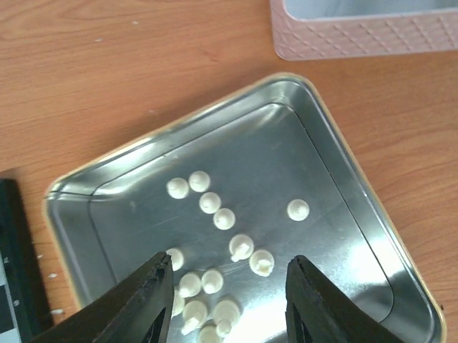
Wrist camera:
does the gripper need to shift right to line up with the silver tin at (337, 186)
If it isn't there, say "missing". Yes.
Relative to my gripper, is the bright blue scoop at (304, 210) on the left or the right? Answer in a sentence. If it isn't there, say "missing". missing
